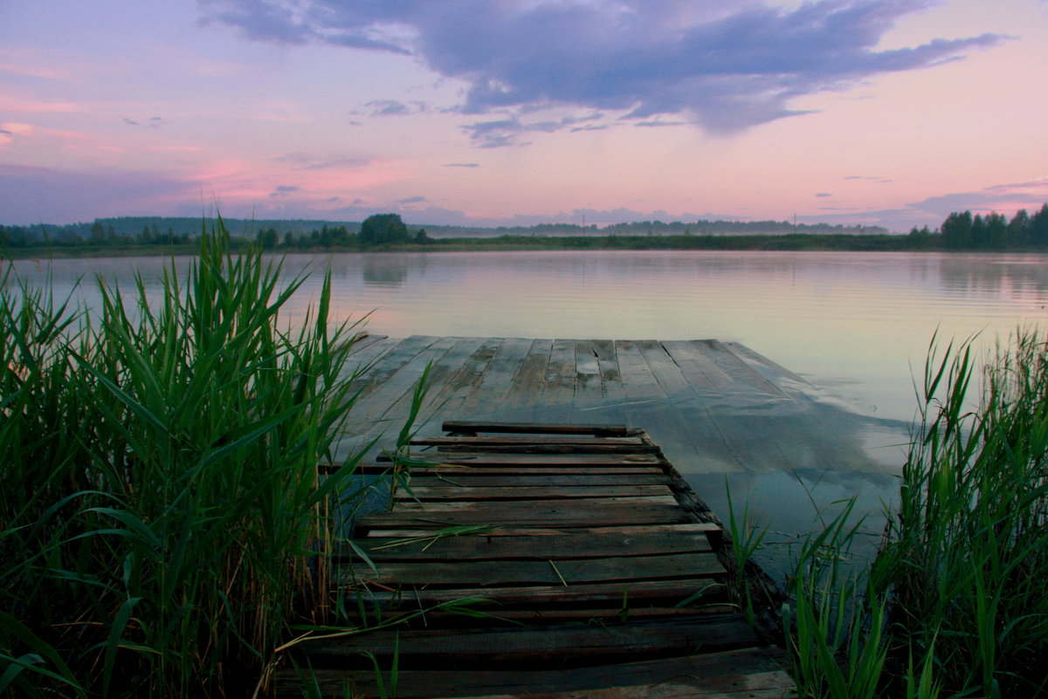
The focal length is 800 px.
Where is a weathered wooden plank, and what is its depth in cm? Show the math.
Position in the image: (543, 642)
Endpoints: (310, 649), (754, 633)
Size in the image = sqrt((754 - 310)**2 + (649 - 633)**2) = 444 px
Actual size ~ 152.2 cm
Distance = focal length * actual size / size in the image = 800 * 152.2 / 444 = 274.2 cm
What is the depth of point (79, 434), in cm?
282.0
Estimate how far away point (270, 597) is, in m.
2.715
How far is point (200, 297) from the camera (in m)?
2.694
